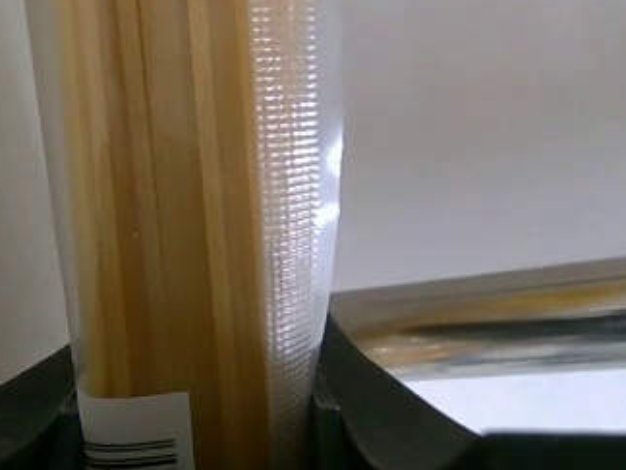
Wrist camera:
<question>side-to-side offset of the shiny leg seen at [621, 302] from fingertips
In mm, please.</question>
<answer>right 90</answer>
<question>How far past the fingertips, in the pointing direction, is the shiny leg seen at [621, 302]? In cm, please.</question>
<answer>1.3</answer>
